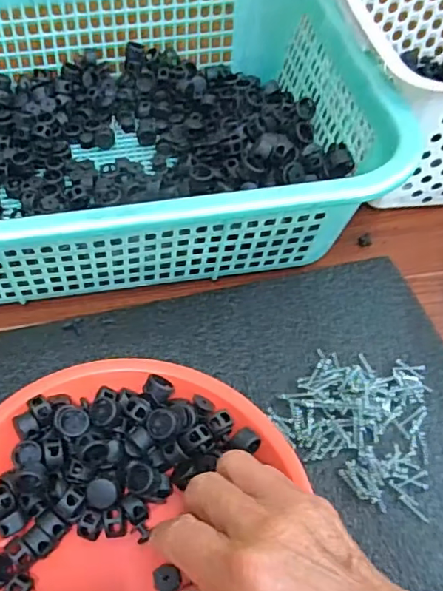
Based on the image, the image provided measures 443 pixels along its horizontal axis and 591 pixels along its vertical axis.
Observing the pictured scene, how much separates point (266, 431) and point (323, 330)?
0.343ft

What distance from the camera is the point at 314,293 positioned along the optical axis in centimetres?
40.3

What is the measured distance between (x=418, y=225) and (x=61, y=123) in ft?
1.022

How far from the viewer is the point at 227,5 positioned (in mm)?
524

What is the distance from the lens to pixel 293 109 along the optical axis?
1.534 ft

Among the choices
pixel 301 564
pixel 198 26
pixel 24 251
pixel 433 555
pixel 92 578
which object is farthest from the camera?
pixel 198 26

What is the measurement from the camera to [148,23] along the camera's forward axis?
51.5cm

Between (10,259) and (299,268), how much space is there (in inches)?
8.17

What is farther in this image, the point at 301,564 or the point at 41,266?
the point at 41,266

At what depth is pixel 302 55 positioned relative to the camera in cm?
49.4

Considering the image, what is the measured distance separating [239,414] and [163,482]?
0.196 ft

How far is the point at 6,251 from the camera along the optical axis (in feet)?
1.067

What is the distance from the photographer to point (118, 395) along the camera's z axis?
1.003 feet

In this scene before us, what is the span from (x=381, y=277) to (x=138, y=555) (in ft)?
0.861

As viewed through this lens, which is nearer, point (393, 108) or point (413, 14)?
point (393, 108)

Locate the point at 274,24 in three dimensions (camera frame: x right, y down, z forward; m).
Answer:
(0.040, -0.228, 0.523)

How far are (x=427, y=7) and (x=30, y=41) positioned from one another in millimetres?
348

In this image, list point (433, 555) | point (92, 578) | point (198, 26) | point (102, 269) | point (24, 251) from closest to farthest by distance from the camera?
point (92, 578), point (433, 555), point (24, 251), point (102, 269), point (198, 26)

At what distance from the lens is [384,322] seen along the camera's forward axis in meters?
0.391

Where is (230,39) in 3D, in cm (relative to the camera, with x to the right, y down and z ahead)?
(0.3, -22.6, 54.2)

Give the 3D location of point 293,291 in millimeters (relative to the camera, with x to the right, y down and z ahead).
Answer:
(49, 1, 403)

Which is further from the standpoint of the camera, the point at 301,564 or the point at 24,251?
the point at 24,251

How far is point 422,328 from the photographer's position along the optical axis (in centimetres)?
39.2
